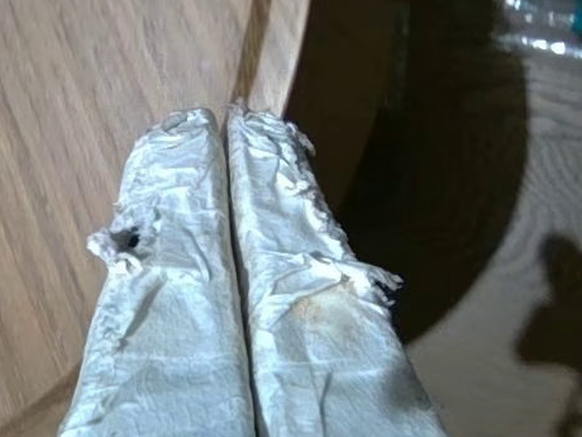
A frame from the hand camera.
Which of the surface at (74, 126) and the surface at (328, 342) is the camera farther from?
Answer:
the surface at (74, 126)
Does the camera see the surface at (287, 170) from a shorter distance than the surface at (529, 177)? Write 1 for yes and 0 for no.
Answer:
1
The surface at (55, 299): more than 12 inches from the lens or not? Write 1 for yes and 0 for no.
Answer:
0
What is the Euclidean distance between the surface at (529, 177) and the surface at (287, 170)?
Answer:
27.6 inches
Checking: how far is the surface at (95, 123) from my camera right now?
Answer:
9.0 inches
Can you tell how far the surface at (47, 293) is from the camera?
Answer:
9.2 inches
